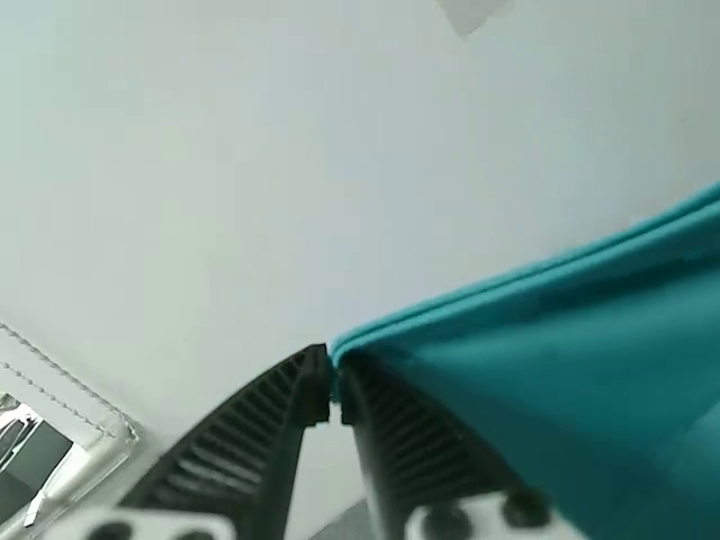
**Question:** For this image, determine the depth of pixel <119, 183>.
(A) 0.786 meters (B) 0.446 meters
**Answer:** B

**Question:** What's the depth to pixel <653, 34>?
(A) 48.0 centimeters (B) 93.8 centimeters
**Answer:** A

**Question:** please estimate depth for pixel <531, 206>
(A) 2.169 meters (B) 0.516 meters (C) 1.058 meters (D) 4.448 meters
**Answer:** B

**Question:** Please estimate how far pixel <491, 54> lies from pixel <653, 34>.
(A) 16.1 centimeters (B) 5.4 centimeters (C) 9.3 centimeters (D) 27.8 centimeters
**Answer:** A

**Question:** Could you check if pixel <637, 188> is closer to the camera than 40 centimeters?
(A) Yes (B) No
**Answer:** B

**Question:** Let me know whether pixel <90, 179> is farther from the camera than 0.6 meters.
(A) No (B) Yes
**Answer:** A

